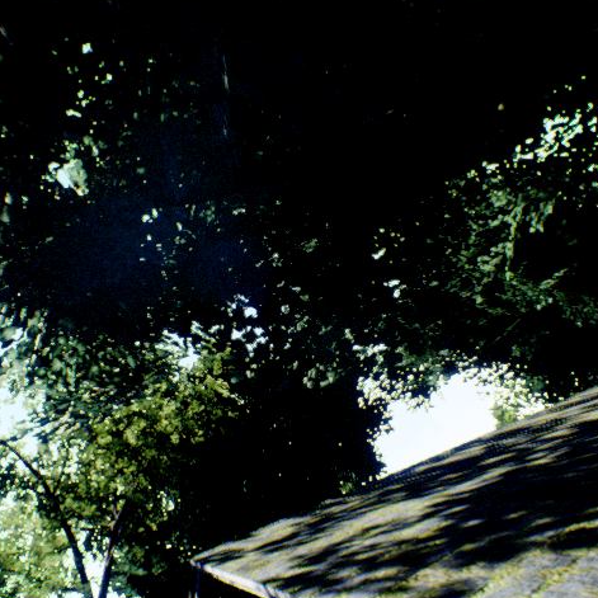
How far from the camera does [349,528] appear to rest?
18.0 ft

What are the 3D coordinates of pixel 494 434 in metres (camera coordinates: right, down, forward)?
(4.98, 3.48, 10.57)

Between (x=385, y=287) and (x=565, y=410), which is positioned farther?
(x=565, y=410)

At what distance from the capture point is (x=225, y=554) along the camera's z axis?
6471mm

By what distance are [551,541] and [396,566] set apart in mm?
1256

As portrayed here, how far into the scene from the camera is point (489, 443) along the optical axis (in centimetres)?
928

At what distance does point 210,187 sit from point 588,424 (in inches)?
356

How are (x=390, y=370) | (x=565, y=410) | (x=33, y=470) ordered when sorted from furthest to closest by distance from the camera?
(x=390, y=370)
(x=33, y=470)
(x=565, y=410)

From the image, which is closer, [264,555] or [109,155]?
[264,555]

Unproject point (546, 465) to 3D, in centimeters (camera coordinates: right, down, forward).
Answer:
(329, 222, 553)

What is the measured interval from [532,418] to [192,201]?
1069 cm

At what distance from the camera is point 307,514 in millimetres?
7663

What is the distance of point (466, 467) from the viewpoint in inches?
285

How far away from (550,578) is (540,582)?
0.07 meters

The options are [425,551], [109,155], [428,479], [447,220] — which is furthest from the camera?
[447,220]

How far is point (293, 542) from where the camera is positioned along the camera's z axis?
573 centimetres

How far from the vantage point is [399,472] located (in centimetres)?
929

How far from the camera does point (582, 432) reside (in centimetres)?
707

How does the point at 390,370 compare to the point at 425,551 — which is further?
the point at 390,370

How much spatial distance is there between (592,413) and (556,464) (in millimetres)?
4451

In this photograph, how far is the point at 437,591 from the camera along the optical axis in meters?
2.87

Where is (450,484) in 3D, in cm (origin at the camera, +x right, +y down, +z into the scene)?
(230, 285, 629)

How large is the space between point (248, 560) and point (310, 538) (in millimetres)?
910
